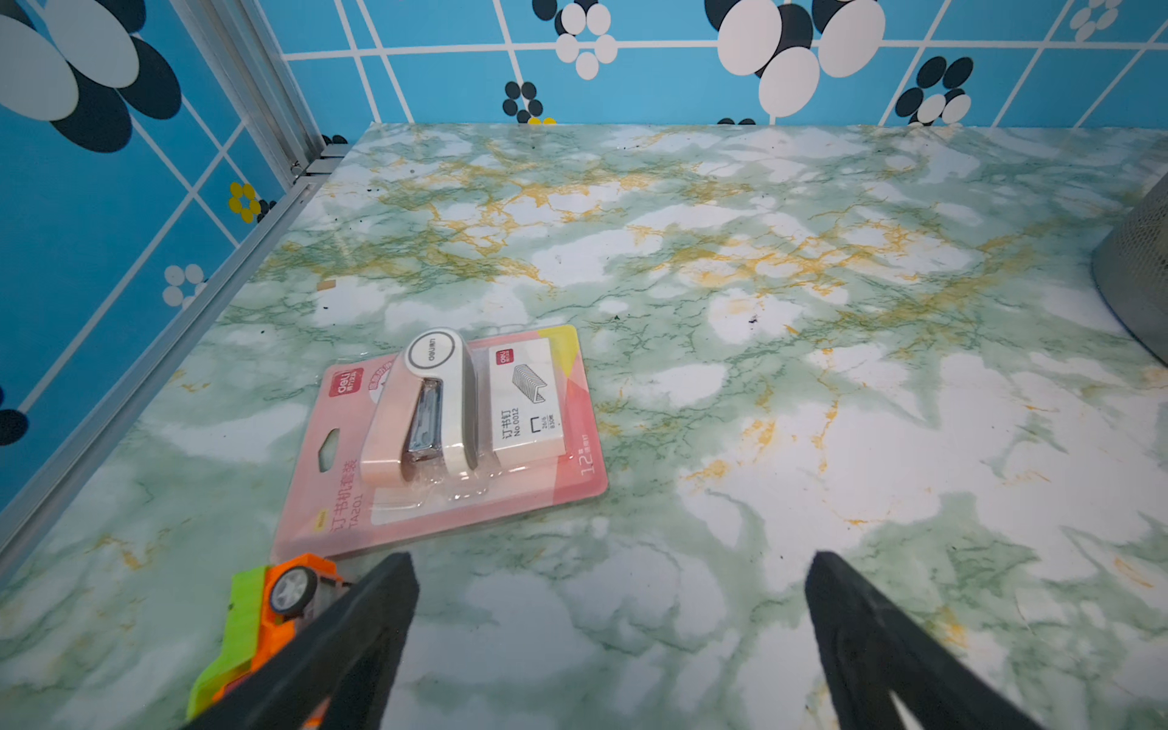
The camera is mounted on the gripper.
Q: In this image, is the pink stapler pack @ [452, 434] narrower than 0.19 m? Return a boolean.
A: True
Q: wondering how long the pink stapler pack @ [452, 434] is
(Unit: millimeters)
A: 142
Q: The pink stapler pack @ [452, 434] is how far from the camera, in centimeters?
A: 17
